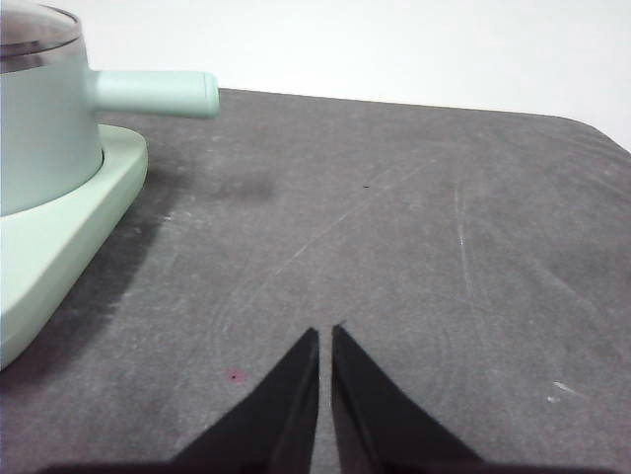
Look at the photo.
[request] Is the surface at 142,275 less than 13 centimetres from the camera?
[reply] no
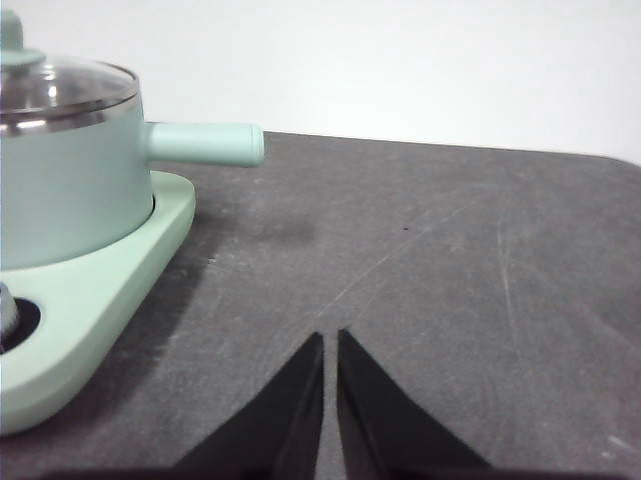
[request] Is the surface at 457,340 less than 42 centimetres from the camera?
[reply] yes
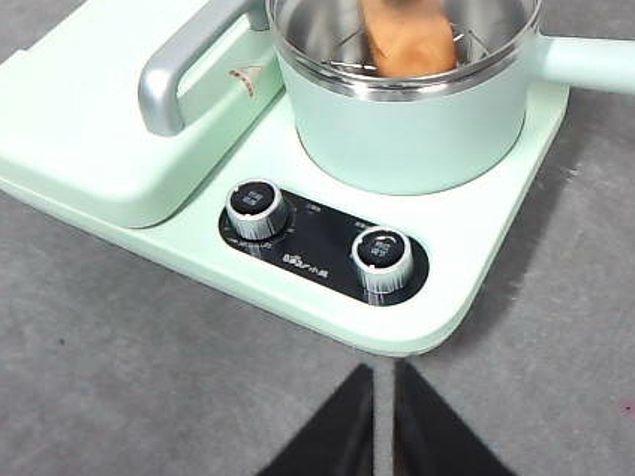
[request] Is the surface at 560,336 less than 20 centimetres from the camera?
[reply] no
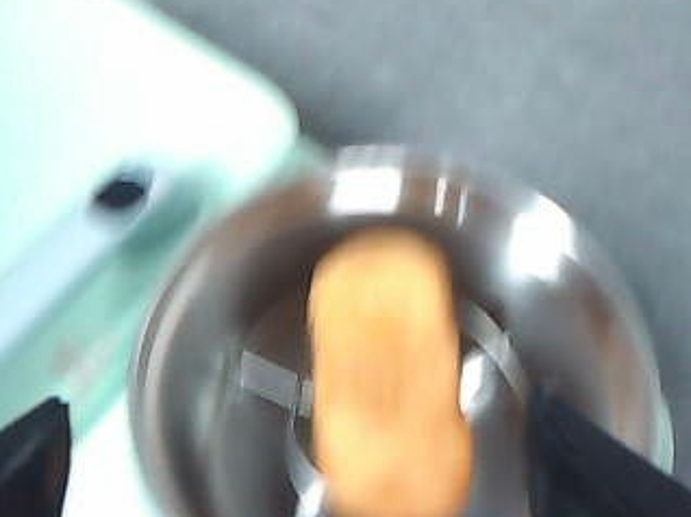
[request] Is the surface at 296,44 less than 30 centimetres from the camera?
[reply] no
